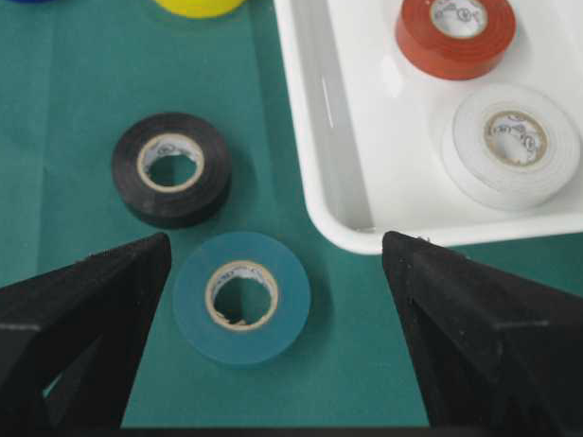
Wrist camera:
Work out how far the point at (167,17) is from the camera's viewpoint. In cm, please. around 40.2 cm
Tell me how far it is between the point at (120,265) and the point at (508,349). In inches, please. around 3.0 in
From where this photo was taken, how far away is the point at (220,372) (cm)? around 31.2 cm
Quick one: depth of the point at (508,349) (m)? around 0.085 m
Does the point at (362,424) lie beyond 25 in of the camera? nope
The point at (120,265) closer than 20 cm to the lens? yep
